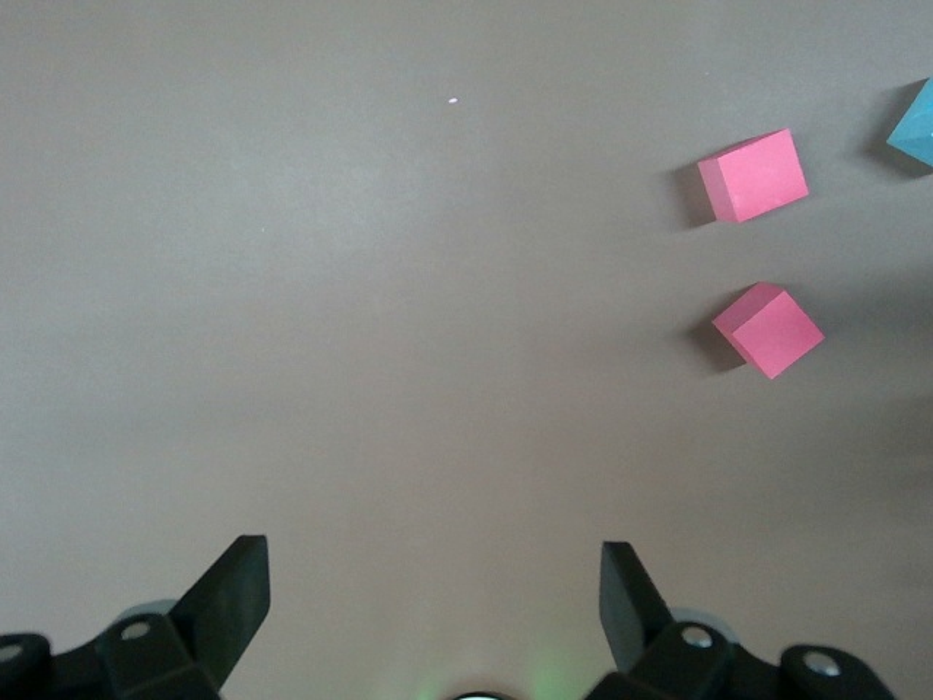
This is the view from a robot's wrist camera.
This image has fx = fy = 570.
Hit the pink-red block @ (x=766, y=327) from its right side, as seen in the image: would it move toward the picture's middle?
yes
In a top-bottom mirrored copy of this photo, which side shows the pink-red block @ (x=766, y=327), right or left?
right
